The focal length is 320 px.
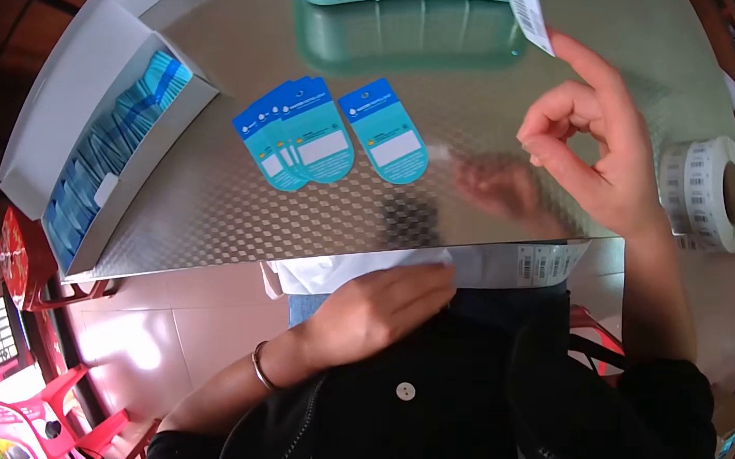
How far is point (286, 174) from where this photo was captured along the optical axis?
0.880 ft

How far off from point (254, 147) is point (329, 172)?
2.90 inches

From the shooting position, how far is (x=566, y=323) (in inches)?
14.33

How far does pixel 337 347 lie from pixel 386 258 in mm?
116

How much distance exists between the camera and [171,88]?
0.248 meters

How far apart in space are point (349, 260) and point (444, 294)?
0.134m

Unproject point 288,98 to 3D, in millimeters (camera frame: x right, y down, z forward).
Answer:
(-68, -118, 260)

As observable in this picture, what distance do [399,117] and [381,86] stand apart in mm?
34

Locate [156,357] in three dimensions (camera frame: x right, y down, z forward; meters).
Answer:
(-0.797, 0.456, 0.930)

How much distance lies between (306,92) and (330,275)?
0.684 feet

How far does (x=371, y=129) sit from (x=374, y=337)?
0.172 meters

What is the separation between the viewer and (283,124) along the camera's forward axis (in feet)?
0.860

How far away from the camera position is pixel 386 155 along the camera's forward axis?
265mm

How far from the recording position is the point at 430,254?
33.5 centimetres

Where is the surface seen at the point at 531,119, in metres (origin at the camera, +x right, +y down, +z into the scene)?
(0.093, -0.065, 0.157)

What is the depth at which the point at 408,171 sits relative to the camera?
0.264 metres

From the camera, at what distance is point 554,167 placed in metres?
0.148

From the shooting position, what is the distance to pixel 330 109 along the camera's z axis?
0.262 meters
